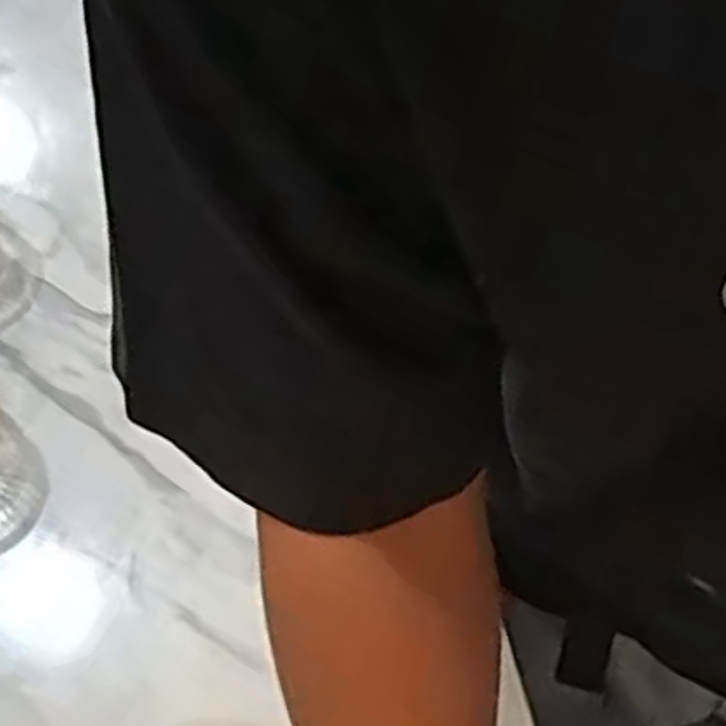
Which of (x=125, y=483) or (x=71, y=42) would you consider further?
(x=71, y=42)

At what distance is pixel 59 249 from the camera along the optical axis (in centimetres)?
65.6

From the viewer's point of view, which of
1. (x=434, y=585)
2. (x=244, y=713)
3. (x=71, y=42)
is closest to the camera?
(x=434, y=585)

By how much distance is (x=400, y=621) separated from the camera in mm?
378

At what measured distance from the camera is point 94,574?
56.1 cm

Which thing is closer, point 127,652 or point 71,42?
point 127,652

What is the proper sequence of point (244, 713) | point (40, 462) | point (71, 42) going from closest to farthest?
point (244, 713) → point (40, 462) → point (71, 42)

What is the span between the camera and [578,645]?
577mm

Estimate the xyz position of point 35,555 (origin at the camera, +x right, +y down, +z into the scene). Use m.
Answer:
(-0.180, 0.106, 0.562)

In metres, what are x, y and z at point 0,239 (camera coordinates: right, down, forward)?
(-0.235, -0.080, 0.664)

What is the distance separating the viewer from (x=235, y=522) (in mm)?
584

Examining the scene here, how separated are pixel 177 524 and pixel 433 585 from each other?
23.8 cm

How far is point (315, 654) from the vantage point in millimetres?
375

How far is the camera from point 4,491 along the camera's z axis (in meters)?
0.58

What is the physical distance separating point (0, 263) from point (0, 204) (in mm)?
39

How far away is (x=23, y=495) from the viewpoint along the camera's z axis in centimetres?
58.4

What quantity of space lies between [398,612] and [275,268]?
0.16m

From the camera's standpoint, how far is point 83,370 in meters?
0.59

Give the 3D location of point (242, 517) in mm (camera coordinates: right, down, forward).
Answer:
(-68, 87, 585)

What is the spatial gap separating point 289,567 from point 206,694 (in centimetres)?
19.0

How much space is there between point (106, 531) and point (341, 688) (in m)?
0.24

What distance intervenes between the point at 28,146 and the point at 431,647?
1.607 ft

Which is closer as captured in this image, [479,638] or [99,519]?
[479,638]
